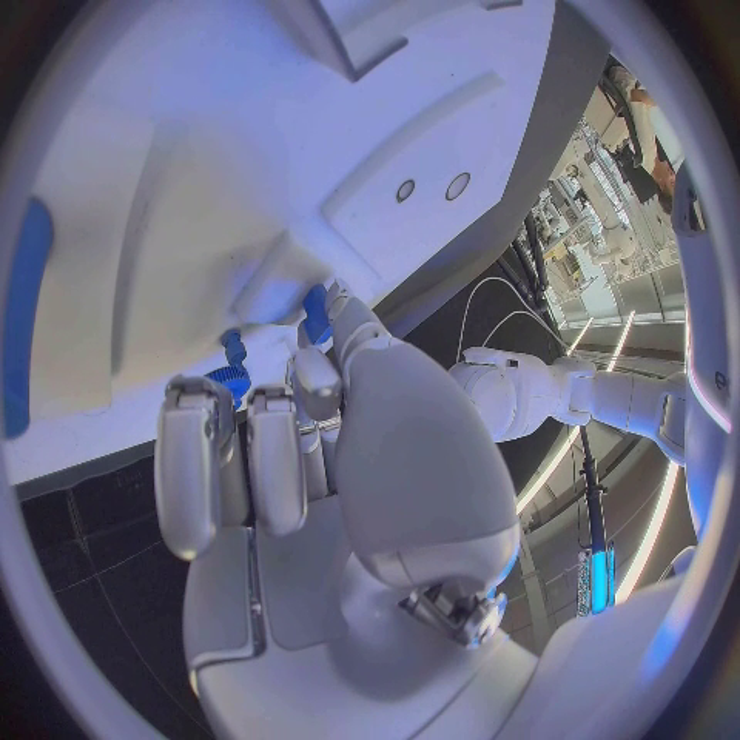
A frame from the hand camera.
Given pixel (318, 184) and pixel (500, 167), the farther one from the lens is pixel (500, 167).
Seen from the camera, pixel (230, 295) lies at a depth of 93 millimeters.
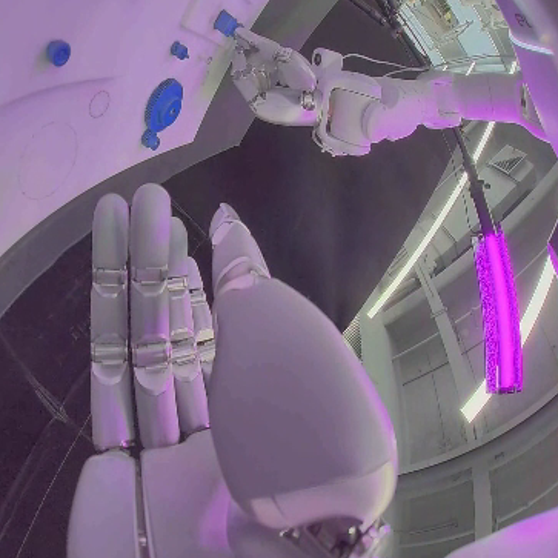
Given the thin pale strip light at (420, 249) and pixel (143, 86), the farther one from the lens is the thin pale strip light at (420, 249).
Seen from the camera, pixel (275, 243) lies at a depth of 1174 millimeters.
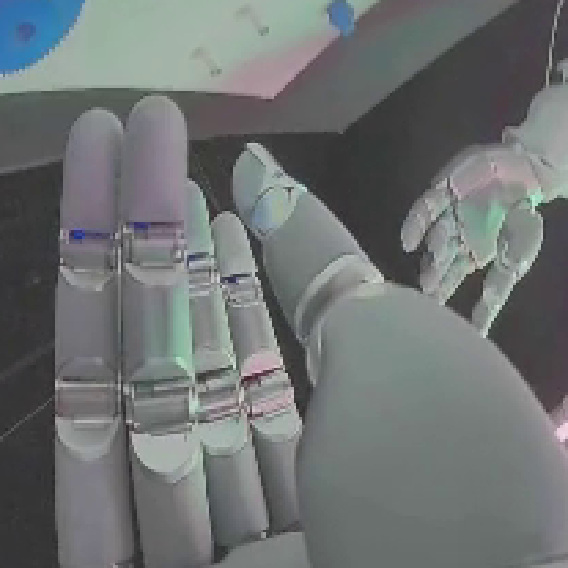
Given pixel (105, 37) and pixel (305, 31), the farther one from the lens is pixel (305, 31).
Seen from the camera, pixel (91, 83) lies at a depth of 200 millimeters.
